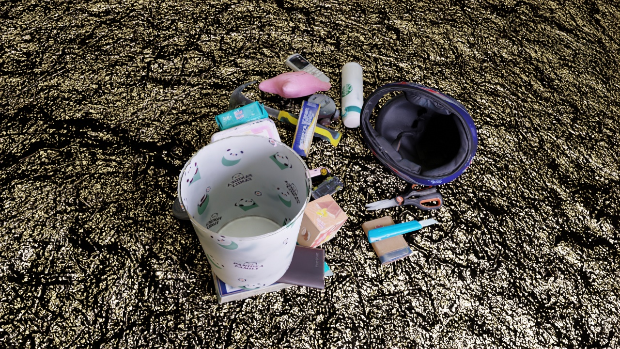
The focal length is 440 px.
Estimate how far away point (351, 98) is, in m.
1.304
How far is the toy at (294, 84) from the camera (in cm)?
128.7
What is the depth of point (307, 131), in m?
1.163
